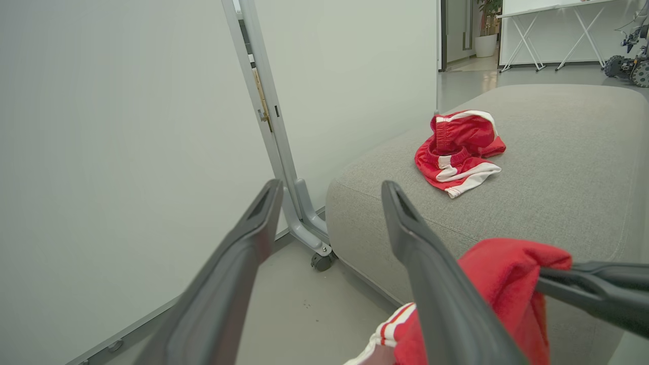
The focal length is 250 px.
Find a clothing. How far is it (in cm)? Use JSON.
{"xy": [465, 141], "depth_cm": 46.4}
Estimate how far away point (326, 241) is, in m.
0.819
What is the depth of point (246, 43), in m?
0.679
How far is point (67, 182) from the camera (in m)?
0.496
